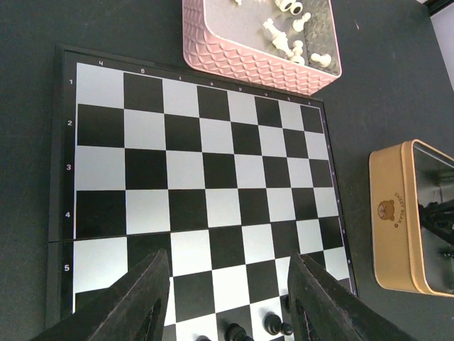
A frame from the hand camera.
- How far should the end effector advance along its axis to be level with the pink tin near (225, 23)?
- 28 centimeters
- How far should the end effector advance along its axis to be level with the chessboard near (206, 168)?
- 14 centimeters
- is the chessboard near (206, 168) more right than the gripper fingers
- No
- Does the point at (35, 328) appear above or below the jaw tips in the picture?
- Below
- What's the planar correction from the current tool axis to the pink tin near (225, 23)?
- Left by 1 centimeter, up by 9 centimeters
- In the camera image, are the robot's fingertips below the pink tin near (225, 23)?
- Yes
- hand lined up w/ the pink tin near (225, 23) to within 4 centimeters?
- No
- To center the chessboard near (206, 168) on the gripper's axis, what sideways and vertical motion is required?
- Left by 2 centimeters, down by 3 centimeters
